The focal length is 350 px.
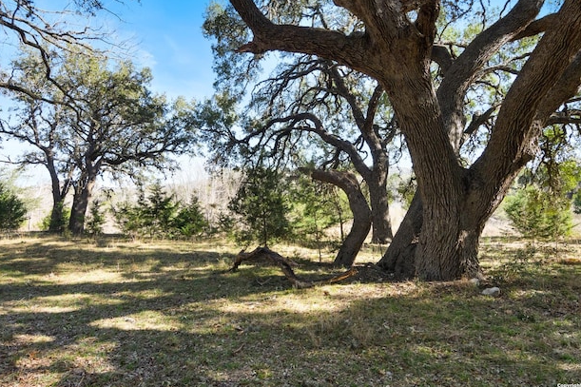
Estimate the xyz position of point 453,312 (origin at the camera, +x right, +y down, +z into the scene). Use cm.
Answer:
(201, 147, 431)

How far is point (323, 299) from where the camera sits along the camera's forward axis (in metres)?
5.16

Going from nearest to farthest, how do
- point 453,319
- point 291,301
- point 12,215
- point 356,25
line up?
point 453,319 < point 291,301 < point 356,25 < point 12,215

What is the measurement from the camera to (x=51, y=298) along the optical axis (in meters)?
5.92

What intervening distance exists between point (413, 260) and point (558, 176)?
613 cm

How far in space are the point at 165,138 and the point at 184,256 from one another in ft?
27.1

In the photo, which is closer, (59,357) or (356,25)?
(59,357)

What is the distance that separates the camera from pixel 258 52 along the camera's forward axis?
16.4 ft

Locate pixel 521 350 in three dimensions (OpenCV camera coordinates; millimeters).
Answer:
(2186, 1485, 3290)

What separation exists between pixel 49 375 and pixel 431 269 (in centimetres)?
499

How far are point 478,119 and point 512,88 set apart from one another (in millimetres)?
4861

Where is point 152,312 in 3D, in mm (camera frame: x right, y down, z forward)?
(-1947, 1678, 4940)

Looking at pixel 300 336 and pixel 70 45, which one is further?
pixel 70 45

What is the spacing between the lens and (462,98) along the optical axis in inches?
245

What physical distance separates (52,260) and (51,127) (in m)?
10.1

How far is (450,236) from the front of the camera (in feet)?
17.3

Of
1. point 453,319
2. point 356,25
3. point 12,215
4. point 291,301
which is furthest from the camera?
point 12,215

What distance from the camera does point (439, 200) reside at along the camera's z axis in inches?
207

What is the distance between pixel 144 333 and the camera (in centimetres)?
411

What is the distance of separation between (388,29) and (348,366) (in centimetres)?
382

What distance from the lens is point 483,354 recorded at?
3.24m

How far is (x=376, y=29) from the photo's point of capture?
14.2 feet

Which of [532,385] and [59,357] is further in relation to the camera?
[59,357]
